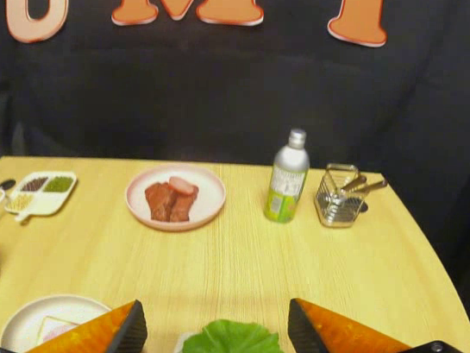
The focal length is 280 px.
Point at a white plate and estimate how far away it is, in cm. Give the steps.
Pixel: (206, 207)
Edge pixels: (126, 197), (225, 197)
Apparent span = 225 - 126 = 99 px
Actual span ≈ 20.6 cm
Distance = focal length · actual span / apparent span = 280 · 20.6 / 99 = 58.3 cm
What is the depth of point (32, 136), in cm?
85.1
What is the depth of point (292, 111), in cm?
65.1
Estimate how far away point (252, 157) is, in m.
0.751
